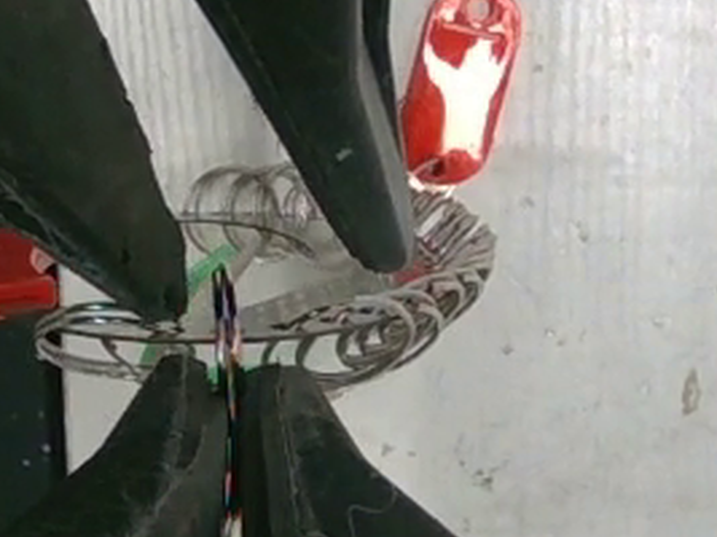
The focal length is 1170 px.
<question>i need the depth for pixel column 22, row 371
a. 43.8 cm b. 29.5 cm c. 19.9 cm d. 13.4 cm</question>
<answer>b.</answer>
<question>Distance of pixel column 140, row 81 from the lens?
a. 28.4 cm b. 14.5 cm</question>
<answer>a.</answer>
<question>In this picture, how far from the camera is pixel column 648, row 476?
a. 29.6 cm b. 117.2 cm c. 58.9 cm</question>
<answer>a.</answer>
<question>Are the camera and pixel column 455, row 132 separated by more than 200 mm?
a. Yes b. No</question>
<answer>a.</answer>
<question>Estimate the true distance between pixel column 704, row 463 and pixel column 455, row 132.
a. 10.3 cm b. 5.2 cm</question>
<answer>a.</answer>
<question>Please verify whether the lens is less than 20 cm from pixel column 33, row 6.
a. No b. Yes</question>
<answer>b.</answer>
